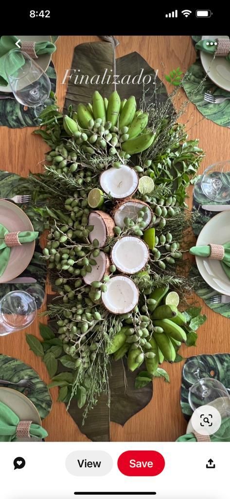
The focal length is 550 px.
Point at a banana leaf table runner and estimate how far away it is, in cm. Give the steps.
Position in the image: (77, 95)
Endpoints: (107, 439), (110, 44)
Size in pixels = sqrt((110 - 107)^2 + (439 - 44)^2) = 395 px
Real size: about 116.5 cm
Depth = focal length * real size / size in pixels = 550 * 116.5 / 395 = 162.2 cm
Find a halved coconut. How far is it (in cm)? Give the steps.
Position in the image: (130, 254)
Endpoints: (127, 273), (132, 236)
Size in pixels = sqrt((132 - 127)^2 + (273 - 236)^2) = 37 px
Real size: about 10.0 cm
Depth = focal length * real size / size in pixels = 550 * 10.0 / 37 = 148.6 cm
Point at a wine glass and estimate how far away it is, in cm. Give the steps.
Position in the image: (26, 80)
Endpoints: (10, 50), (42, 108)
Size in pixels = sqrt((42 - 10)^2 + (108 - 50)^2) = 66 px
Real size: about 18.7 cm
Depth = focal length * real size / size in pixels = 550 * 18.7 / 66 = 155.8 cm
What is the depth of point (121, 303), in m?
1.477
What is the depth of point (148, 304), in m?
1.541
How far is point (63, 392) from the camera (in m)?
1.564
